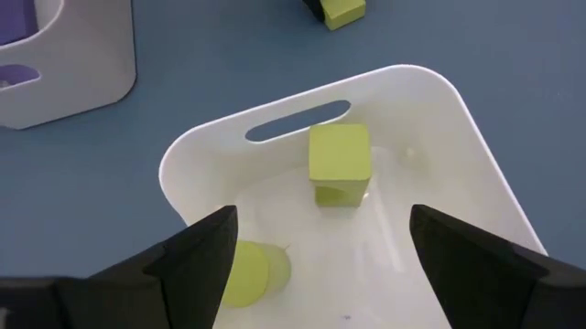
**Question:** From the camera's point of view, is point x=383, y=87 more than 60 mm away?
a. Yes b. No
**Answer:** a. Yes

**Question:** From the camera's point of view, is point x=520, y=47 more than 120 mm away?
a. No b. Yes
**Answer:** b. Yes

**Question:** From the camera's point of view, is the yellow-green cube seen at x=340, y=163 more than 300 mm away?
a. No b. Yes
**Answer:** a. No

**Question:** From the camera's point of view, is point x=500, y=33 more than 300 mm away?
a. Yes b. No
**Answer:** b. No

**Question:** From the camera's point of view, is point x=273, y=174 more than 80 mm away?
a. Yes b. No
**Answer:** a. Yes

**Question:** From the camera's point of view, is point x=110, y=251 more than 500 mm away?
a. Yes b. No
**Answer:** b. No

